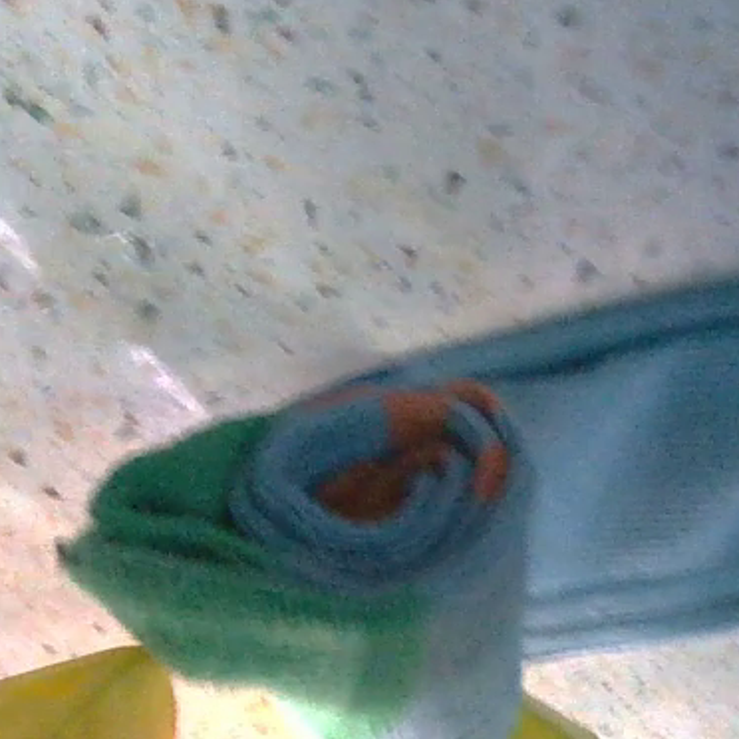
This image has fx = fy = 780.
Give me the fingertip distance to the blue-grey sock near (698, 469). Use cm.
7.4
